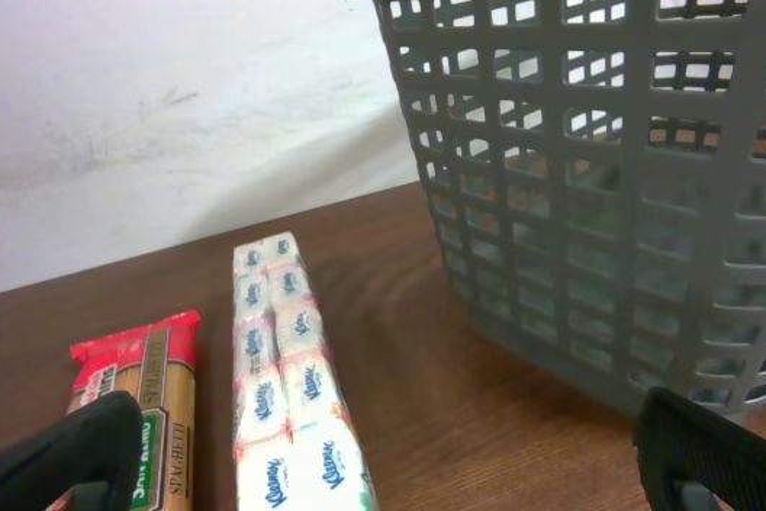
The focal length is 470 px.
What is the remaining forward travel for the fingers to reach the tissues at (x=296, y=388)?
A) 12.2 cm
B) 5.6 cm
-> A
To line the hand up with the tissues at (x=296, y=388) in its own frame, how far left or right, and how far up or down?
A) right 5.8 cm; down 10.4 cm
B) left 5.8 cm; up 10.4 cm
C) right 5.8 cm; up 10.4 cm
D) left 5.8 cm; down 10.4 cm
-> D
